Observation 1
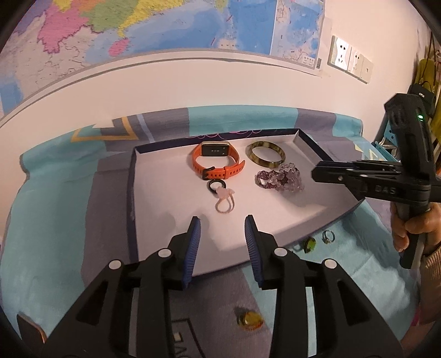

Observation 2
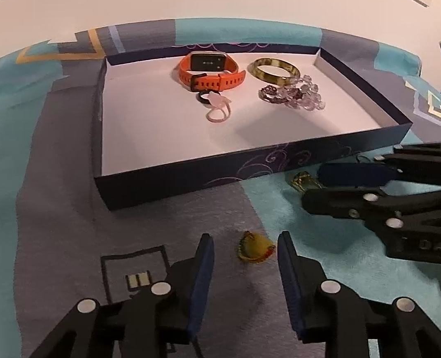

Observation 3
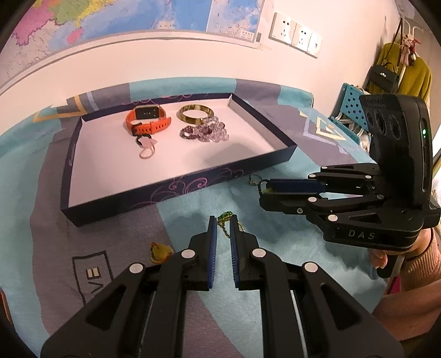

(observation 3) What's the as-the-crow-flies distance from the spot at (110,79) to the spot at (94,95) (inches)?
1.8 inches.
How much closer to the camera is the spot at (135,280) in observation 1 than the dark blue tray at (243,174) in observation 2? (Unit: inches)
4.3 inches.
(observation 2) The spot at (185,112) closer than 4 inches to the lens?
Nope.
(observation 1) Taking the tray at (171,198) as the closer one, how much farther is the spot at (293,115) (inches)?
6.3 inches.
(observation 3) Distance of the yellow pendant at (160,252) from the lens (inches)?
4.8 inches.
